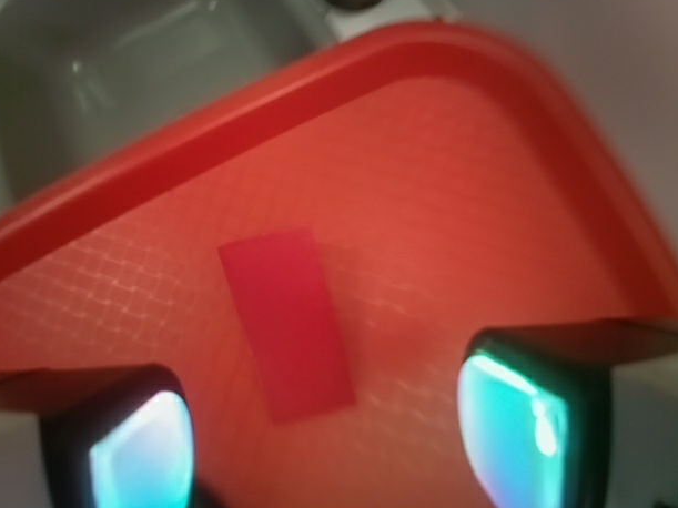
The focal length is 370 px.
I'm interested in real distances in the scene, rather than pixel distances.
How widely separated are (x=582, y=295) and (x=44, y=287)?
21.0cm

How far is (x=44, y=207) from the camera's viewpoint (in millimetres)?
129

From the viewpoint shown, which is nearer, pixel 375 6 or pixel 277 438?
pixel 277 438

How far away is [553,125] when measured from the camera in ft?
0.456

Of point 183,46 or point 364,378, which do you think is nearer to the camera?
point 364,378

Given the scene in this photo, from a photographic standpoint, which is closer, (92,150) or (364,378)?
(364,378)

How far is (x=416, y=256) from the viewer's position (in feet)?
0.457

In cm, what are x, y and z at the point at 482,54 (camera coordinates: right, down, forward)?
(5.8, -8.1, 14.6)

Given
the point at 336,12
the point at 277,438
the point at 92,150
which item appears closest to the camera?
the point at 277,438

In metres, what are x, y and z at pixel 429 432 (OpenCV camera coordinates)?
(0.032, 0.062, 0.126)

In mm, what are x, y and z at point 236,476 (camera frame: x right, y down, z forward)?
(-35, 77, 122)

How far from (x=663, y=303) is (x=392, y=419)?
0.107 m

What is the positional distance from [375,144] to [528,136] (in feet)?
0.205

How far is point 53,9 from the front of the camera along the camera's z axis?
19.6 centimetres

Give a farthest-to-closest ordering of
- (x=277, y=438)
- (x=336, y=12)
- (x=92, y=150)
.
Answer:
(x=92, y=150) > (x=336, y=12) > (x=277, y=438)

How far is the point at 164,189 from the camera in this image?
143mm

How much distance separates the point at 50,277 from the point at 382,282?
13.1 cm

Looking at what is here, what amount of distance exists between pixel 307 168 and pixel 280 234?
0.047 metres

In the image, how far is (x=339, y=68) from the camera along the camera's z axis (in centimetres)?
14.3

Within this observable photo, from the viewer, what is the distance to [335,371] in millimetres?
119

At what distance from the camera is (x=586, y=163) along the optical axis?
0.438 ft

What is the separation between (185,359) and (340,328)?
2.27 inches

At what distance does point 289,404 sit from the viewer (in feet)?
0.392
